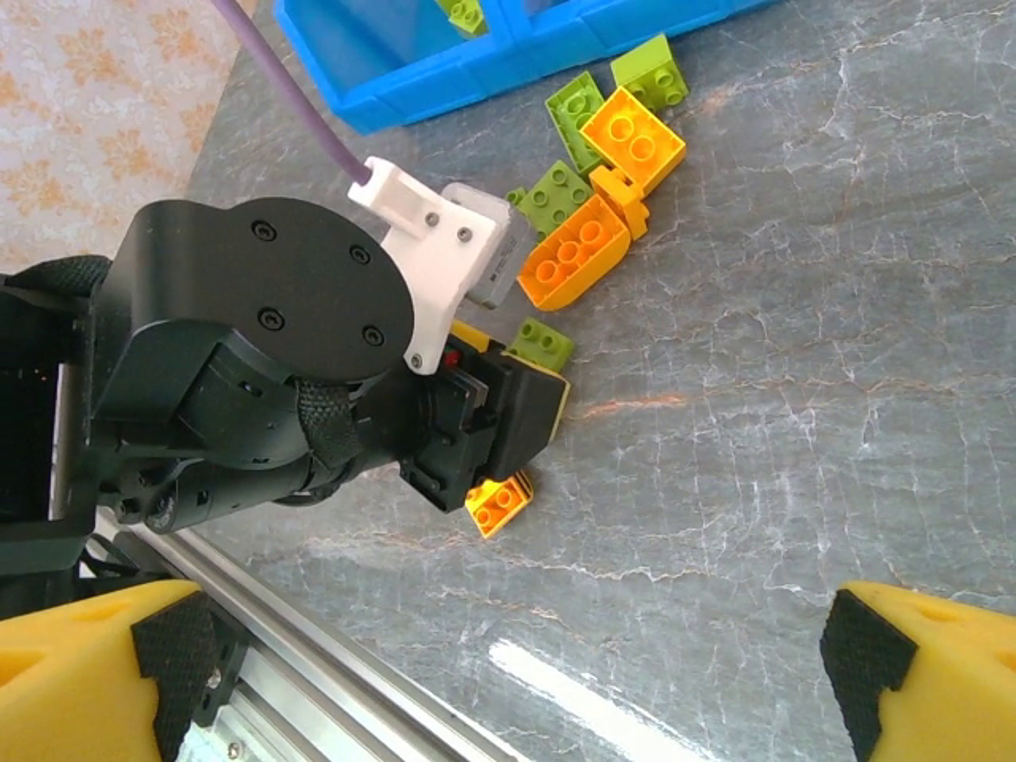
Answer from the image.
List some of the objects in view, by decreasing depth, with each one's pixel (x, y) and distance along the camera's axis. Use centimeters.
blue plastic bin: [375, 64], 45.6 cm
green toy block: [575, 103], 37.7 cm
green toy block: [561, 191], 35.8 cm
orange toy block: [594, 240], 33.2 cm
green toy block: [650, 72], 32.9 cm
orange toy block: [635, 142], 32.6 cm
orange toy block: [626, 199], 32.0 cm

